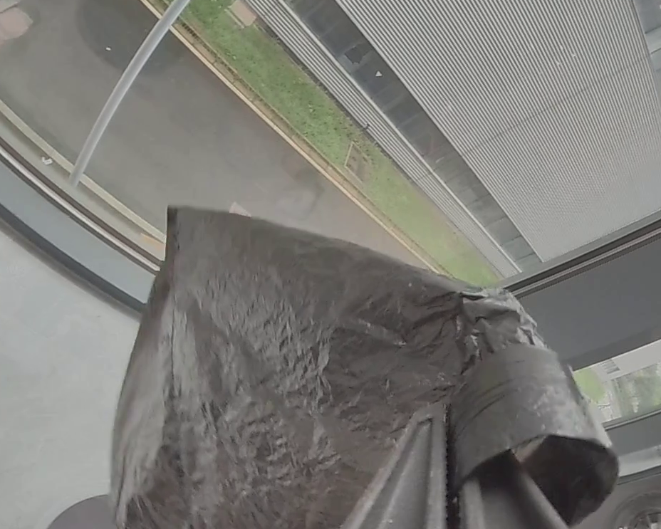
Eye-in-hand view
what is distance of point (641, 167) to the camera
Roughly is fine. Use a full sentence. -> The distance between the lens and point (641, 167) is 75 cm.
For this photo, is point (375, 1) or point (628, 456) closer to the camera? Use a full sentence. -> Of point (375, 1) and point (628, 456), the one in front from the camera's view is point (375, 1).
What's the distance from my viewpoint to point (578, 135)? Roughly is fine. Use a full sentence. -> In this image, the depth of point (578, 135) is roughly 74 cm.
